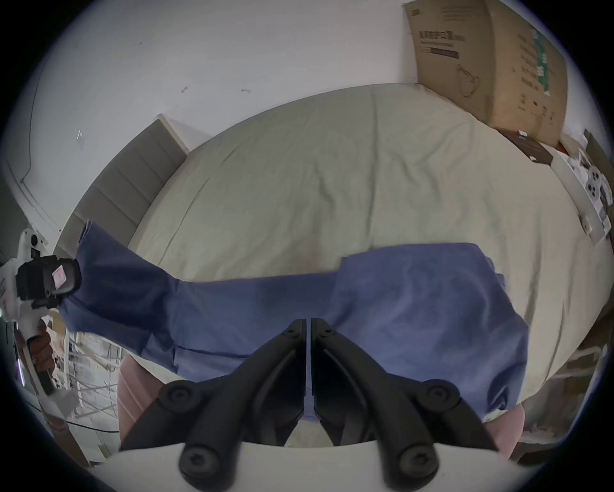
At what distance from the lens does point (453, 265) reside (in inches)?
6.45

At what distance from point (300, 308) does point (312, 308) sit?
0.045 ft

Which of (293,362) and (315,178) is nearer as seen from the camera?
(293,362)

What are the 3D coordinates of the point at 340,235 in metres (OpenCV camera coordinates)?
(0.045, -0.014, 0.242)

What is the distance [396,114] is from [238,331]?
62.4 centimetres

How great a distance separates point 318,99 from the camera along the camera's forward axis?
25.26 inches

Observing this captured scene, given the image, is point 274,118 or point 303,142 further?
point 274,118

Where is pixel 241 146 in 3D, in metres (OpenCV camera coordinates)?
(-0.234, -0.359, 0.567)

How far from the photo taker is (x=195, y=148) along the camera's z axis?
962 millimetres

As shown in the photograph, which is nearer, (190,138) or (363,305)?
(363,305)

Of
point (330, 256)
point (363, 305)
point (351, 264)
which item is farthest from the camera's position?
point (330, 256)

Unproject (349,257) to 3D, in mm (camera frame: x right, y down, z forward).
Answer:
(52, 13, 216)

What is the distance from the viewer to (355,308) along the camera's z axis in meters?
0.181

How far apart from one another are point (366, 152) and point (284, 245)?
248 mm

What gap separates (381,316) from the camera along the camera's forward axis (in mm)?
166

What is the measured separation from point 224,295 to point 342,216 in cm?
20.9

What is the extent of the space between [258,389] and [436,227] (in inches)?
10.00

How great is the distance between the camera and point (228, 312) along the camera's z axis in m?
0.227

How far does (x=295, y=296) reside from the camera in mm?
211

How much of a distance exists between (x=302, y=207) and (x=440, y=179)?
0.789ft

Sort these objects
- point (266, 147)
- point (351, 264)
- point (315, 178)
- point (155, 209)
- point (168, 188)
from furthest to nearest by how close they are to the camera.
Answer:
point (168, 188), point (155, 209), point (266, 147), point (315, 178), point (351, 264)

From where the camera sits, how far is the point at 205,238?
0.342m

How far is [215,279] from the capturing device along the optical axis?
0.898ft
